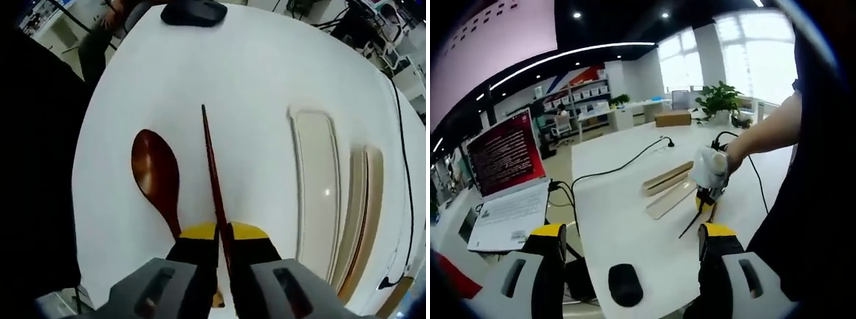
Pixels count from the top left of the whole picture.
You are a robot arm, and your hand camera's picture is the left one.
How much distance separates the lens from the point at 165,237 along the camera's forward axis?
122mm

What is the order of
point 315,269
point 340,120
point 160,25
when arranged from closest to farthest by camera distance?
point 315,269
point 340,120
point 160,25

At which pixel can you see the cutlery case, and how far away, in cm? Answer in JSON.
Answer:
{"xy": [317, 188], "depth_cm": 12.8}

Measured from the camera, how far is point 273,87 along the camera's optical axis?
143 mm

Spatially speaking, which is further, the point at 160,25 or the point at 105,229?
the point at 160,25

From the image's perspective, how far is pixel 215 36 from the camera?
15.4 centimetres

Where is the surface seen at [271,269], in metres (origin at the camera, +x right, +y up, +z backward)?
(0.025, -0.049, -0.053)

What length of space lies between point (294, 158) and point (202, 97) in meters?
0.105

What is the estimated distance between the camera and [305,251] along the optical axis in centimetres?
11.9

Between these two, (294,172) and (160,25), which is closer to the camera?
(294,172)

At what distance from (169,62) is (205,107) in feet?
0.246

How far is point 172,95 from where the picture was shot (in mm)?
141

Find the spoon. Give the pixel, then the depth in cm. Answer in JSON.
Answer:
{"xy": [154, 169], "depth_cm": 11.6}

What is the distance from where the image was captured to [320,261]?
116mm

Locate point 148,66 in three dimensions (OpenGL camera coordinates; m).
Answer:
(-0.076, 0.107, -0.147)

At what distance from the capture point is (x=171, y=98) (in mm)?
140

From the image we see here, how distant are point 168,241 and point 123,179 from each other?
0.229ft

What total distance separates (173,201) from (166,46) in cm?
17.9

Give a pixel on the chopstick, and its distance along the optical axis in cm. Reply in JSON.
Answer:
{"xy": [212, 167], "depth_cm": 13.2}

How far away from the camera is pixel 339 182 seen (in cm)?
12.8
